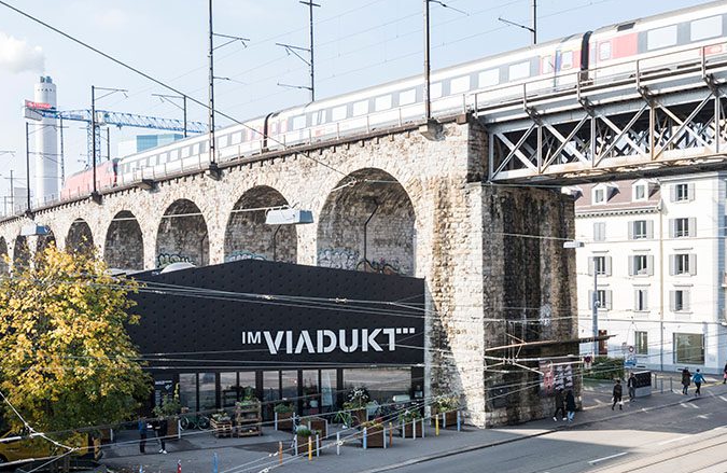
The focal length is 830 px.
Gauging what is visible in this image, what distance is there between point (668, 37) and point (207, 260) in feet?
103

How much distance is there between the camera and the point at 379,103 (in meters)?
40.0

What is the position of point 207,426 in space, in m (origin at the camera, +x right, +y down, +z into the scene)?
(-6.27, 7.64, 32.37)

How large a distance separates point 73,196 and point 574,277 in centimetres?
4512

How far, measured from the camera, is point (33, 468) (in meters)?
23.5

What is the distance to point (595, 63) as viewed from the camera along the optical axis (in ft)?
108

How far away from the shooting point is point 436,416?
3360 centimetres

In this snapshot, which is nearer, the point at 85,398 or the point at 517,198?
the point at 85,398

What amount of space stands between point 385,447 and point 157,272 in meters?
11.0

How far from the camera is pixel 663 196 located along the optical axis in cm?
5700

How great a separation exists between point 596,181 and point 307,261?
12862 millimetres

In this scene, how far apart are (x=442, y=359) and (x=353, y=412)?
4.51 m

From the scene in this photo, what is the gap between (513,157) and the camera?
34.8 m

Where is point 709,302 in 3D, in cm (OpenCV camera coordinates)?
(2147, 430, 5527)

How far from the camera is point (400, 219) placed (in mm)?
44020

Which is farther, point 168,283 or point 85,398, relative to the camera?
point 168,283

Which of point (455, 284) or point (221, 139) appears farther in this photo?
point (221, 139)

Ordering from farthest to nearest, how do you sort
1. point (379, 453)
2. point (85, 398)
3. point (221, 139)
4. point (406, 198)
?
point (221, 139) → point (406, 198) → point (379, 453) → point (85, 398)

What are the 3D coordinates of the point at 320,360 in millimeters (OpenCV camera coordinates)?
(-1785, 5127, 33970)

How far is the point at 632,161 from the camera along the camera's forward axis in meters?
29.7

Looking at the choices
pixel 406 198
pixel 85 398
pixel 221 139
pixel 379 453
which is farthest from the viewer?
pixel 221 139

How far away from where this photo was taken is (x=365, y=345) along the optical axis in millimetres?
34603

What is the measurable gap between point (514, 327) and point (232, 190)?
17.0 meters
